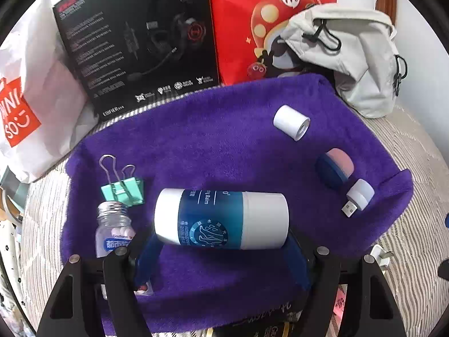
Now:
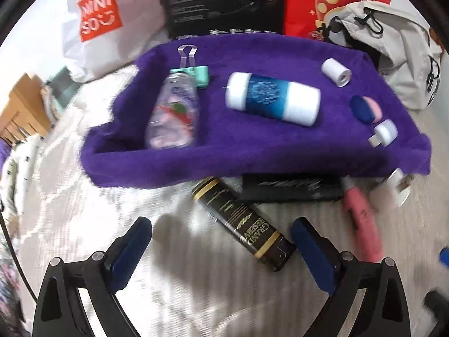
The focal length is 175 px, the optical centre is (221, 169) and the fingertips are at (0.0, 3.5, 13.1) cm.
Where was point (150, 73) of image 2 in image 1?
[83, 189]
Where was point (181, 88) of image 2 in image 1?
[113, 240]
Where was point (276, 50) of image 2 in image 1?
[216, 109]
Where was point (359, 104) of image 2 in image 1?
[327, 169]
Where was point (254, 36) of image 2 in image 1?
[186, 99]
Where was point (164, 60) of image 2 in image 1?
[93, 166]
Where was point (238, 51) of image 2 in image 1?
[172, 126]
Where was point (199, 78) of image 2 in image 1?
[132, 195]
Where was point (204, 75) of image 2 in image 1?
[136, 190]
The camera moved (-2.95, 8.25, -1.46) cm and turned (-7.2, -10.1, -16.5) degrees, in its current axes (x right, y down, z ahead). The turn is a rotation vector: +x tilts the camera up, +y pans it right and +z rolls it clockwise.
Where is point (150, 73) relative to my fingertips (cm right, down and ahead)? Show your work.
Match in image 1: (83, 189)
Lens distortion: too large to triangulate
Estimated depth ≈ 17.4 cm
Right of the camera ≈ -8.5 cm
Down from the camera ≈ -11.5 cm
Offset = (right, down, depth) - fingertips = (-8.5, -11.5, 17.4) - (0.0, 3.5, 13.1) = (-8.5, -15.0, 4.3) cm
Between the fingers? no
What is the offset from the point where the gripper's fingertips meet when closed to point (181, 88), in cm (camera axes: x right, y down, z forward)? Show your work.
Match in image 1: (113, 240)
Lens distortion: too large to triangulate
Estimated depth ≈ 13.8 cm
Right of the camera ≈ -3.5 cm
Down from the camera ≈ -7.0 cm
Offset = (right, down, depth) - fingertips = (-3.5, -7.0, 13.8) - (0.0, 3.5, 13.1) = (-3.5, -10.5, 0.7) cm
Between the fingers? no
